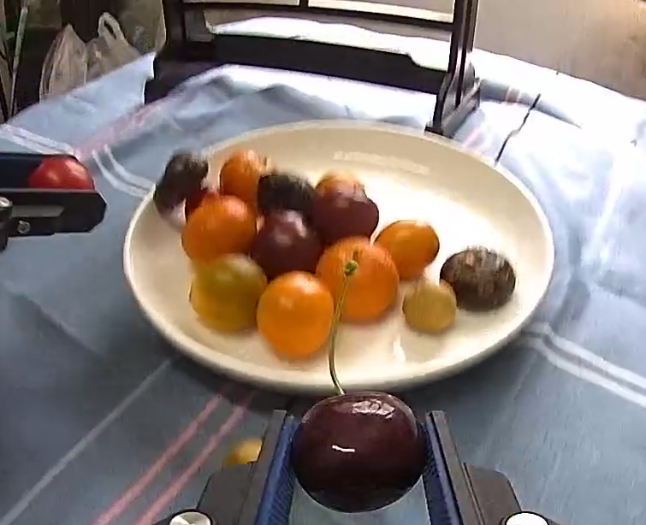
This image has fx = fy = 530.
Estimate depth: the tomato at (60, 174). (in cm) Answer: That's 20.2 cm.
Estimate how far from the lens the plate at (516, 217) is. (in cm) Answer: Approximately 32.4 cm.
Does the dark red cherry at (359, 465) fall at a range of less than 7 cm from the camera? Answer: no
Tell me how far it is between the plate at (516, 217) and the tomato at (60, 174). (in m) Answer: About 0.266 m apart.
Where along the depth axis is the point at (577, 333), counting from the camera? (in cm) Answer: Depth: 27.8 cm.
